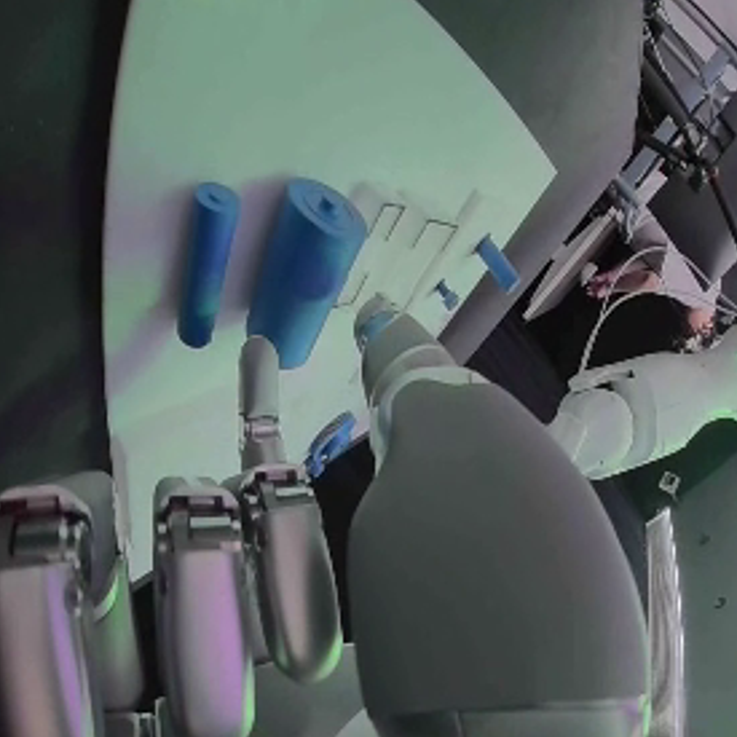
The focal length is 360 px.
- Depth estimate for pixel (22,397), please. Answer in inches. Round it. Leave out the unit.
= 4
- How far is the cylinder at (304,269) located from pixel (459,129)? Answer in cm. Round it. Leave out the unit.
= 12
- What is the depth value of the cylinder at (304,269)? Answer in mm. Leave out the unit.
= 125
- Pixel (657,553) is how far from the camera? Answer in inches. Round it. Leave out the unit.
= 84
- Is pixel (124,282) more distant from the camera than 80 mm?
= yes
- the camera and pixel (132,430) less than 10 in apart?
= yes
